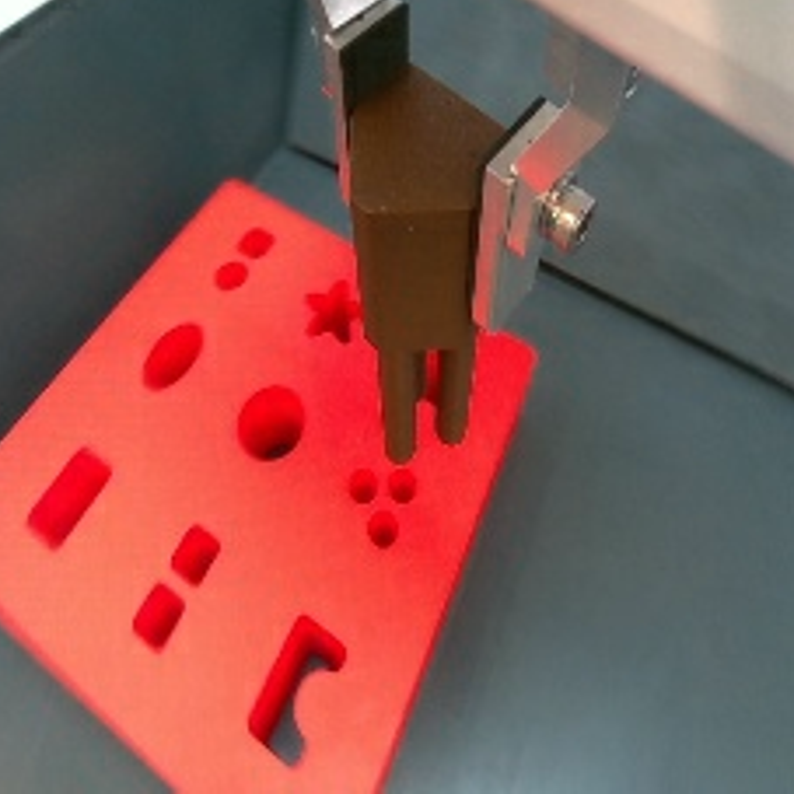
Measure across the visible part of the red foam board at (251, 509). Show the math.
True size ≈ 22.8 cm
Edge pixels: (46, 391), (440, 618)
Size in pixels = √((440 - 46)² + (618 - 391)²) = 455 px
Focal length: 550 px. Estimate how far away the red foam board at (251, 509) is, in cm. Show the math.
Distance = focal length × true size / size in pixels = 550 × 22.8 / 455 = 27.6 cm
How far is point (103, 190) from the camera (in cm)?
34.2
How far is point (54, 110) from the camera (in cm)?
30.6
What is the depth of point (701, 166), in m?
0.37
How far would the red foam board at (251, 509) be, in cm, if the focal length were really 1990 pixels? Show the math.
Distance = focal length × true size / size in pixels = 1990 × 22.8 / 455 = 99.7 cm
